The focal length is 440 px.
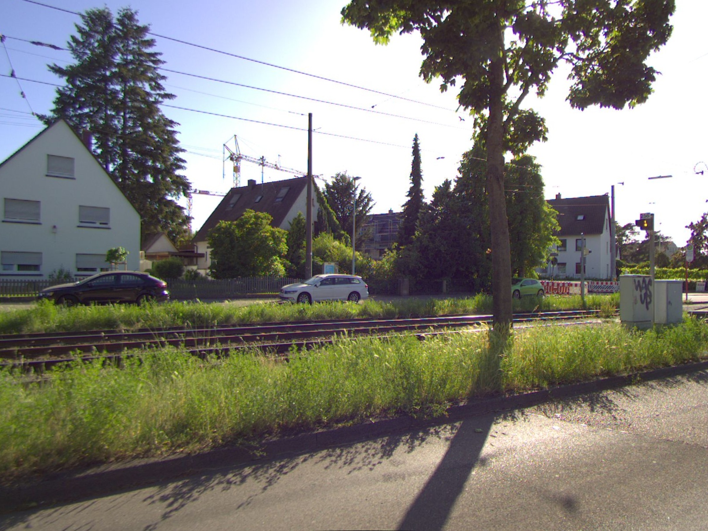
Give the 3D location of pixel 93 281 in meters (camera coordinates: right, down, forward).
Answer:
(-10.15, 0.60, 17.38)

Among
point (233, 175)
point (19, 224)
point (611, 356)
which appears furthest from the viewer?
point (233, 175)

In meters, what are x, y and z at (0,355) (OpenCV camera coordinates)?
(-6.21, 1.51, 7.87)

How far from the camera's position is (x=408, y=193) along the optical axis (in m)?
42.7

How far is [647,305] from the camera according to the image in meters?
9.68

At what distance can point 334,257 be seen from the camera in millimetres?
30784

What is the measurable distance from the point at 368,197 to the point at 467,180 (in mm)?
15188

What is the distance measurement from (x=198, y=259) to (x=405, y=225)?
20320mm

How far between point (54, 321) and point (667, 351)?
1288 centimetres

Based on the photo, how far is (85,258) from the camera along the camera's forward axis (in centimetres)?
2640

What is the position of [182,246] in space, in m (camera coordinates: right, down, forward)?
(-17.66, -1.85, 45.80)

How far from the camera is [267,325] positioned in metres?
11.9

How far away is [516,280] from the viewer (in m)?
29.4

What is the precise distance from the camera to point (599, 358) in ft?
20.3

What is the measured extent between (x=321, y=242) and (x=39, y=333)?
76.6 ft

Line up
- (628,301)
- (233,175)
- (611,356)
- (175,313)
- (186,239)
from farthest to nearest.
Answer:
(233,175) > (186,239) > (175,313) > (628,301) > (611,356)

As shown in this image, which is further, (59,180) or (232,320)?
(59,180)

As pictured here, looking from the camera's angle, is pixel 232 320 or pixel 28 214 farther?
pixel 28 214

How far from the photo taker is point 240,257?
25.5 meters

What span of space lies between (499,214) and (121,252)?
22583 millimetres

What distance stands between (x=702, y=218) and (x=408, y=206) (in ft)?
146

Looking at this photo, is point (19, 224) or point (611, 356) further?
point (19, 224)

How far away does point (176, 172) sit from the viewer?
5093cm
